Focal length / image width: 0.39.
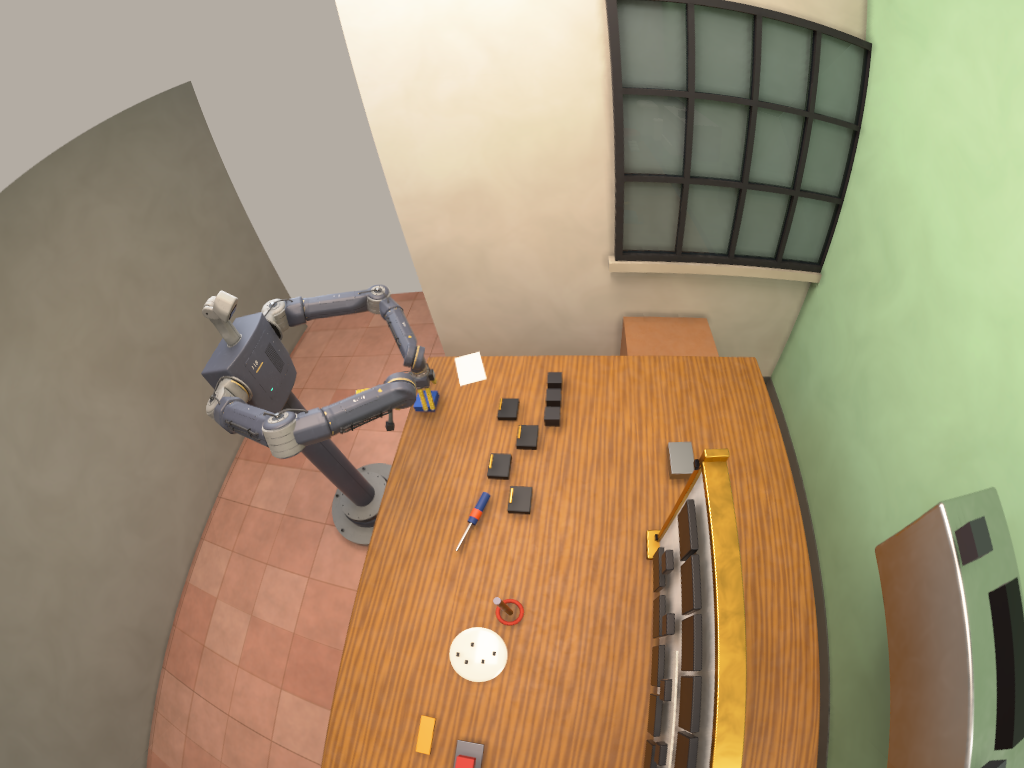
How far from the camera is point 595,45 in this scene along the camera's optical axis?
106.7cm

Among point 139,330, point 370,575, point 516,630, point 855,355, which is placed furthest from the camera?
point 139,330

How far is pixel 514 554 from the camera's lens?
1209 mm

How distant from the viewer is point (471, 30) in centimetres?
106.4

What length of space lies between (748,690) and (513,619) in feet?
2.57

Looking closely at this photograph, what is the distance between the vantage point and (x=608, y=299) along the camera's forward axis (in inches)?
79.13

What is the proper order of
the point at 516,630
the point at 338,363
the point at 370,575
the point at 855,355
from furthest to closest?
the point at 338,363, the point at 855,355, the point at 370,575, the point at 516,630

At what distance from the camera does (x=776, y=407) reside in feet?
7.05

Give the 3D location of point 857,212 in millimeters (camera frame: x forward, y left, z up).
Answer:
(1159, -1538, 763)

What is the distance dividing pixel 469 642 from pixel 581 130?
1890mm

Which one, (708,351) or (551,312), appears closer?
(708,351)

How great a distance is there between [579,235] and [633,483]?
1.14 meters

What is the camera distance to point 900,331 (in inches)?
39.00

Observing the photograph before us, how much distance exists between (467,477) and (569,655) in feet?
2.38

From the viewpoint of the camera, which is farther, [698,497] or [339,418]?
[339,418]

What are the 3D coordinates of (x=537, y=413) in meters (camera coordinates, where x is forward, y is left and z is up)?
(1.570, -0.102, -0.118)

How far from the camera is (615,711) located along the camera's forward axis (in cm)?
83.0

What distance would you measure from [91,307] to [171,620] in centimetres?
212.8

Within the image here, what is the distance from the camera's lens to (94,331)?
1.36 metres

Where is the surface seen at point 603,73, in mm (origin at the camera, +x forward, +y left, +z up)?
(1152, -349, 1184)

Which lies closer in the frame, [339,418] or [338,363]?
[339,418]

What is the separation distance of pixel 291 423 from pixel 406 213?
1278 mm

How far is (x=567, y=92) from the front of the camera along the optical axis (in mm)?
1236
